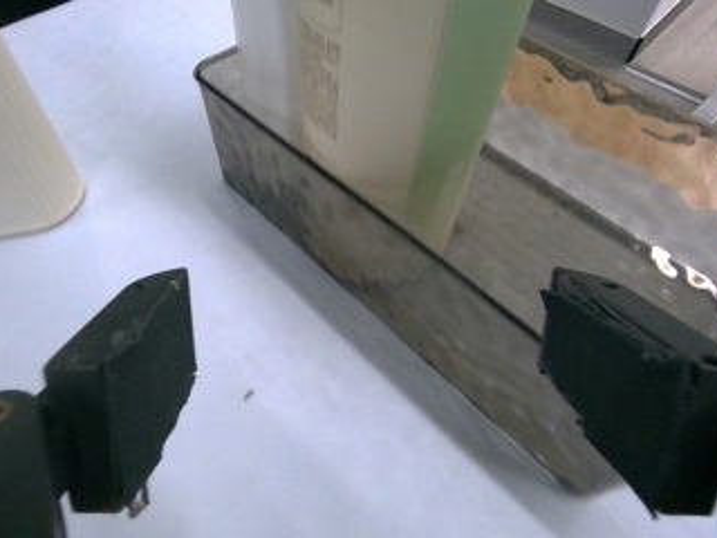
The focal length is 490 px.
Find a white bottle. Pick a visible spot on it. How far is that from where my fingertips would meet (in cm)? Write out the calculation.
Where the fingertips would meet: pixel (364, 296), depth ~ 11.2 cm
White bottle: pixel (404, 59), depth ~ 15.0 cm
Forward = object depth - fingertip depth = 15.0 - 11.2 = 3.8 cm
Right of the fingertips ~ 1.5 cm
Down from the fingertips ~ -7.1 cm
Straight-line distance = sqrt(forward**2 + right**2 + down**2) = sqrt(3.8**2 + 1.5**2 + (-7.1)**2) = 8.2 cm
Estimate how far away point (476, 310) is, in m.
0.176
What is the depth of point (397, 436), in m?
0.218
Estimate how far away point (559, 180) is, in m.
0.297
